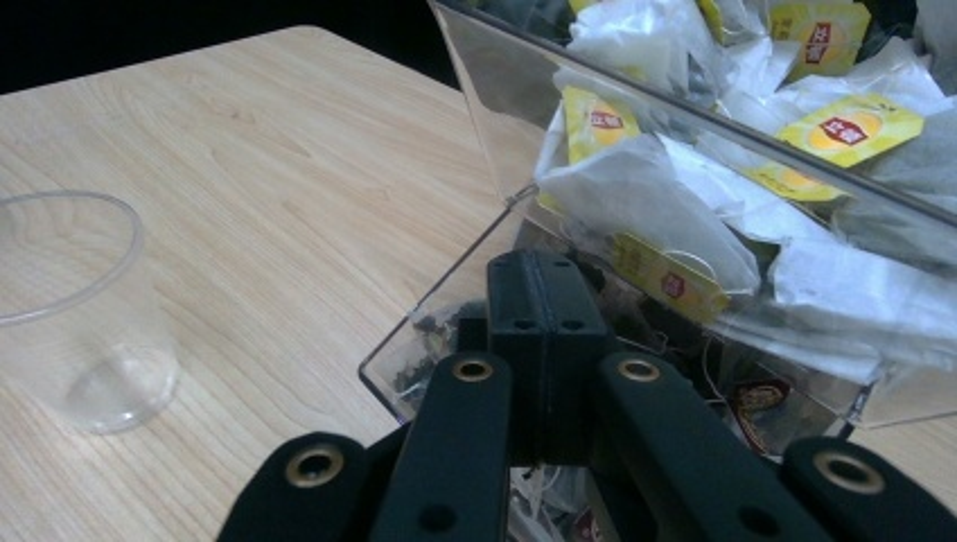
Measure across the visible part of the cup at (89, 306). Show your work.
Actual size ≈ 10.4 cm
Endpoints: (89, 193), (89, 430)
Size in the image = 430 − 193 = 237 px
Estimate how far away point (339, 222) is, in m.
0.35
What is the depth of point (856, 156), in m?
0.13
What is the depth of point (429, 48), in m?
1.39
